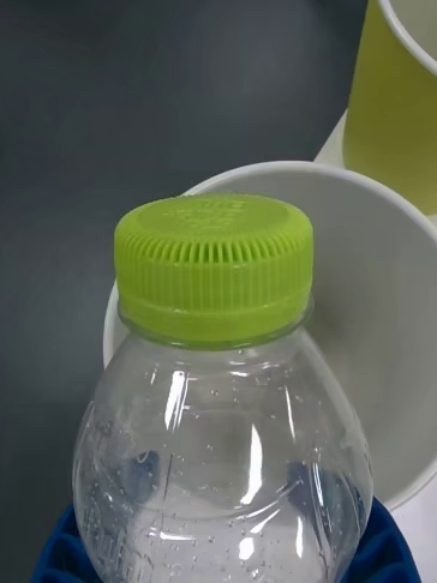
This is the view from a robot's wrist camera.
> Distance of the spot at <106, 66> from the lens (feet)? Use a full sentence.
In camera coordinates, the spot at <106, 66> has a depth of 4.8 ft.
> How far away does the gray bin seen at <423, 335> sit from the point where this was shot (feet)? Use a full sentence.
The gray bin seen at <423, 335> appears at a camera distance of 1.0 ft.
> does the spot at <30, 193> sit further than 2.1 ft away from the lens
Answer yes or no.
Yes
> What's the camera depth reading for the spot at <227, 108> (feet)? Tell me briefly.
The depth at the spot at <227, 108> is 4.6 ft.
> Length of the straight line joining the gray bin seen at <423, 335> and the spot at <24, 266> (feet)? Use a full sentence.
The distance separating the gray bin seen at <423, 335> and the spot at <24, 266> is roughly 4.1 ft.
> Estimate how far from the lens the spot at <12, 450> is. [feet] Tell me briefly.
The depth of the spot at <12, 450> is 4.0 ft.
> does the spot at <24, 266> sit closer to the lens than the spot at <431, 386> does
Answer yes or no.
No
